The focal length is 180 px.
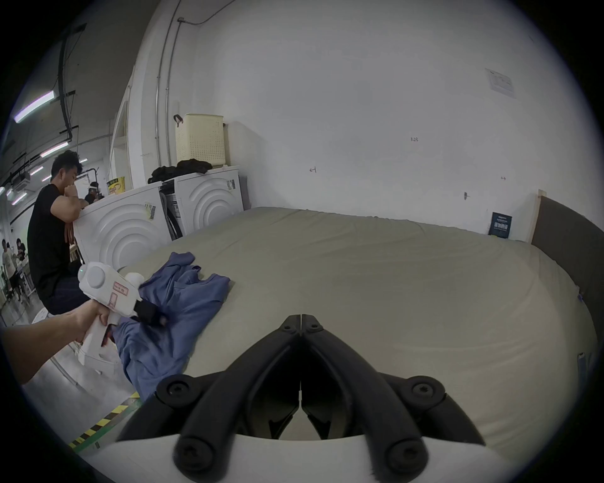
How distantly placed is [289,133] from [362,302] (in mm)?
1176

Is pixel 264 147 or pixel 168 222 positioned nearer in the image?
pixel 168 222

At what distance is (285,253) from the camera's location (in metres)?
0.613

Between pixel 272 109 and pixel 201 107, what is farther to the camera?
pixel 201 107

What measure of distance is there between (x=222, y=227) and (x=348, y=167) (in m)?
0.826

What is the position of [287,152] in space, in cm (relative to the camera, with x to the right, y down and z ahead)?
(-10.9, -63.5, 117.5)

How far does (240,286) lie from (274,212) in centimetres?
76.7

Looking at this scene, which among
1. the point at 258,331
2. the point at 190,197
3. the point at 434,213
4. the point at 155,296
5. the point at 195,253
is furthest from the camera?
the point at 190,197

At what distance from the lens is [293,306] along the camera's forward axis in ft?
1.256

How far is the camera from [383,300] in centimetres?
36.6

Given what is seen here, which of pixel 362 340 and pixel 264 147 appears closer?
pixel 362 340

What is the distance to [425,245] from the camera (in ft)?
1.916

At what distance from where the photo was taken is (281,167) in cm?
124.4

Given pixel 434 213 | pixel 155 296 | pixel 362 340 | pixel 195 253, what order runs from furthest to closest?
pixel 434 213, pixel 195 253, pixel 155 296, pixel 362 340

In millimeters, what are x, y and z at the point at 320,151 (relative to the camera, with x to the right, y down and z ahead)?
(115, -584, 1062)

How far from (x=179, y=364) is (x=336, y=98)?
1354 millimetres

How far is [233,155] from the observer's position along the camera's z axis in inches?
55.82

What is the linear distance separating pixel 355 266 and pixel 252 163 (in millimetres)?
1247

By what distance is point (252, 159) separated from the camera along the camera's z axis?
4.376 feet

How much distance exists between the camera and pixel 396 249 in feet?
1.879

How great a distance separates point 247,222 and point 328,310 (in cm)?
76.9

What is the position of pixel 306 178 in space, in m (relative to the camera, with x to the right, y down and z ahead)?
(0.030, -0.438, 1.186)

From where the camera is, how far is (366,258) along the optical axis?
541 mm
